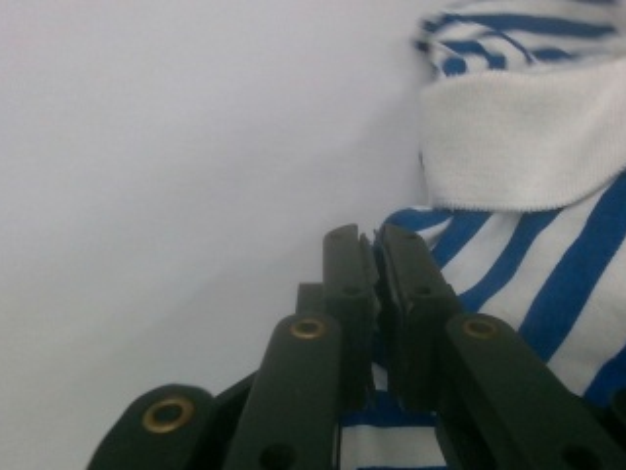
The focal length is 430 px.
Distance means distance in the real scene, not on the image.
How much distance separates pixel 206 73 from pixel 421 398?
177mm

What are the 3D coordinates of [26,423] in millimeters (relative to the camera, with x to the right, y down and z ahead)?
(-82, 54, 124)

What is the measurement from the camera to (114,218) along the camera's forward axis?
160mm

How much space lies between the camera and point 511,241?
130 mm

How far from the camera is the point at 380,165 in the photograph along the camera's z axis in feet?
0.57

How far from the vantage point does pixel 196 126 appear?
0.18 meters

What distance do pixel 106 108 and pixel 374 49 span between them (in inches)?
5.09

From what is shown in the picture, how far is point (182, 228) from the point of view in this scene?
0.16 m

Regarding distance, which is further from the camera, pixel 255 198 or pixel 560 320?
pixel 255 198

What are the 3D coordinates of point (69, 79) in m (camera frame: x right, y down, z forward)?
(-0.113, -0.072, 0.199)

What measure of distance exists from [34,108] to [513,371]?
0.21 m

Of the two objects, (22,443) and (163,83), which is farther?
(163,83)

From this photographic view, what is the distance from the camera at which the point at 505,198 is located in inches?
5.29

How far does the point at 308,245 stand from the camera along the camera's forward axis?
0.15m

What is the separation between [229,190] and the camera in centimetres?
16.7

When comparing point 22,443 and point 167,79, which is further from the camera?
point 167,79

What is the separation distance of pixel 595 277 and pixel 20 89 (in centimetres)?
23.6

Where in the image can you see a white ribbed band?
[548, 138]
